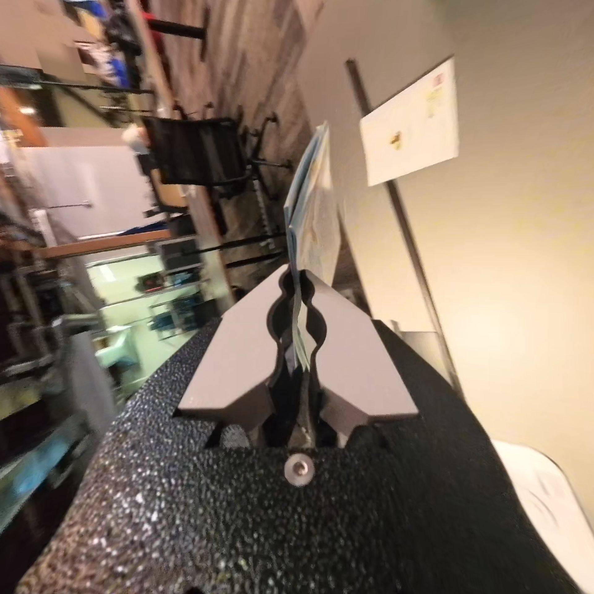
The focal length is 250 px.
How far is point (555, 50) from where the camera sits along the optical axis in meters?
0.274

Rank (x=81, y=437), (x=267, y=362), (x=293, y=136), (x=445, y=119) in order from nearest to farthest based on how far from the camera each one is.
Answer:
(x=267, y=362)
(x=445, y=119)
(x=293, y=136)
(x=81, y=437)

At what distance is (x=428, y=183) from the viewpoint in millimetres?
430

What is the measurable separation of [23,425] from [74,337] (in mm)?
1272

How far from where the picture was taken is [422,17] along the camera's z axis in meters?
0.367

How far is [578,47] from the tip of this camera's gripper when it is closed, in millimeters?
398

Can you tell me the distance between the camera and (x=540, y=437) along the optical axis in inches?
15.46

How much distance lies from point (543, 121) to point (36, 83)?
11.361 ft

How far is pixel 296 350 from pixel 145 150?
3.169 meters

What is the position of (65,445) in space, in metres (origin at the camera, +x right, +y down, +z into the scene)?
(-2.801, 1.804, 3.018)

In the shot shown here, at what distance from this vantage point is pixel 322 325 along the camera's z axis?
9.5 cm

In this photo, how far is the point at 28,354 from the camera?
11.171ft

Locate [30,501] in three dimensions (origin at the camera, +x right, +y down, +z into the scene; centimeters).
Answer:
(-291.0, 223.5, 271.8)

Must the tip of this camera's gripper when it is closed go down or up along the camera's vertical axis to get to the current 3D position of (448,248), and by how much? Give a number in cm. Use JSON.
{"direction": "up", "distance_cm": 6.9}

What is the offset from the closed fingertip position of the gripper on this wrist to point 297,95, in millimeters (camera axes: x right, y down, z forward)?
(3, -1391, 1586)

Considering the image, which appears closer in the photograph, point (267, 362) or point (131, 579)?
point (131, 579)

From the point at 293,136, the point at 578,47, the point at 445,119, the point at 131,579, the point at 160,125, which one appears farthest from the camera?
the point at 293,136

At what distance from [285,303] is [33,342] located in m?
5.117

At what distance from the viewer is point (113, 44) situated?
233.4cm

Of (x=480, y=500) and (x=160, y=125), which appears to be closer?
(x=480, y=500)

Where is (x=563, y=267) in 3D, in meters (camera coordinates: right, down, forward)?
(0.339, -0.037, 0.317)

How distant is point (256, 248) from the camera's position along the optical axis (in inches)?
127.91

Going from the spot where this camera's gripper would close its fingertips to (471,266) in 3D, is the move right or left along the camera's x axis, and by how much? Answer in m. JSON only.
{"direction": "right", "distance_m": 0.286}

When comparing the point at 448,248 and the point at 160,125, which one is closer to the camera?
the point at 448,248

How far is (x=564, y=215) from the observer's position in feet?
0.994

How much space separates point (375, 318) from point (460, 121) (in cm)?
41.7

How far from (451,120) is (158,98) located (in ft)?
9.803
